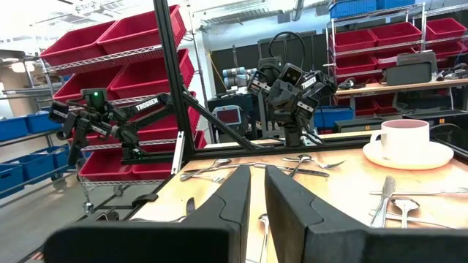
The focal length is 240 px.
I need to point straight at the knife at (379,222). How much left/right, how much up/down? Tell me briefly. Answer: Approximately 21.9 centimetres right and 21.0 centimetres down.
how should the end effector move to reach the spoon at (405,203), relative to itself
Tell me briefly. Answer: 28.1 centimetres right, 19.9 centimetres down and 23.8 centimetres forward.
how far away is the knife at (379,222) from the camera in this shot
Tell me briefly. Answer: Around 37.4 centimetres.
